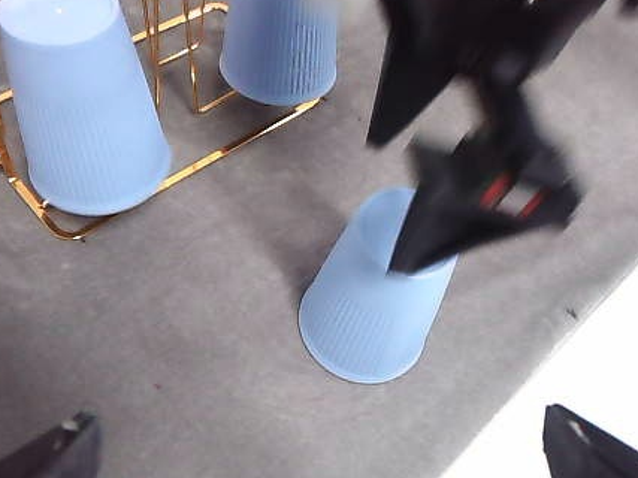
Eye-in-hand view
[request] From where this photo was taken, how far away is the spot at 180,253? [inches]
[reply] 17.4in
[request] What distance separates the spot at 510,139 from the camera? [inches]
[reply] 10.6in
[request] Could you estimate how far the spot at 490,200 is from the camera? [inches]
[reply] 11.0in
[request] For this image, determine the depth of the spot at 635,111. [inches]
[reply] 23.6in
[request] i need the depth for the spot at 345,389
[inches]
[reply] 16.2in
[request] Work out how far the spot at 205,57 is from the camera's viewpoint. [inches]
[reply] 21.4in
[request] Where along the depth axis is the spot at 390,436, counting from the camera? [inches]
[reply] 15.7in
[request] What's the straight distance from the spot at 180,253 over to the spot at 490,200? [inches]
[reply] 9.1in
